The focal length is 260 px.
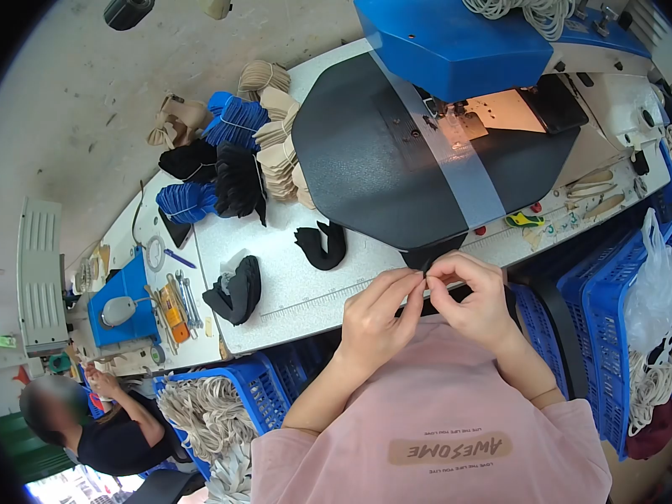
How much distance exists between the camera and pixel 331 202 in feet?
0.77

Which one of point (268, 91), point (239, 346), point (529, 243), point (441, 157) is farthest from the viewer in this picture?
point (239, 346)

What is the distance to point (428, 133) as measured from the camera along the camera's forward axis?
211 millimetres

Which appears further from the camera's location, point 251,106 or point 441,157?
point 251,106

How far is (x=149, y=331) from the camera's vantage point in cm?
58.4

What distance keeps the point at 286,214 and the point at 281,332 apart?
21.1 cm

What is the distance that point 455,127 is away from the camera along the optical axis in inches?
8.02

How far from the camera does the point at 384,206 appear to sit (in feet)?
0.72

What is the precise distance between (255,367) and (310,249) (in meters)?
0.37

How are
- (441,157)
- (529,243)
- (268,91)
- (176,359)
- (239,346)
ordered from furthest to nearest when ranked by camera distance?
(176,359), (239,346), (268,91), (529,243), (441,157)

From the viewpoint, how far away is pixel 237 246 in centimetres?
47.8

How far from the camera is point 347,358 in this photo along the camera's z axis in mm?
257

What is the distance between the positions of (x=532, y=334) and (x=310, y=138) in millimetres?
1173

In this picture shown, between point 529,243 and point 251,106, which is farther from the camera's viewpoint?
point 251,106

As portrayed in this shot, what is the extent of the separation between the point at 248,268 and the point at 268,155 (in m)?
0.20

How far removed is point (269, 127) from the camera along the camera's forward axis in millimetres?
388

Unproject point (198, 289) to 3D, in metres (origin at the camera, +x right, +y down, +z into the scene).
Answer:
(-0.315, 0.080, 0.523)

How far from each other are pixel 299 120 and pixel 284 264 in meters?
0.26

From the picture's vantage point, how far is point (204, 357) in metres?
0.51

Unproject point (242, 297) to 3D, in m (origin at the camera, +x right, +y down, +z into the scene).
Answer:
(-0.159, 0.076, 0.413)

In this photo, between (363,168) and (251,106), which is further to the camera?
(251,106)

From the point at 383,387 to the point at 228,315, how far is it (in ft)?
0.97

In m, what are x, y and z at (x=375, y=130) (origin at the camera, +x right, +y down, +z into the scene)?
(0.037, -0.117, 0.226)
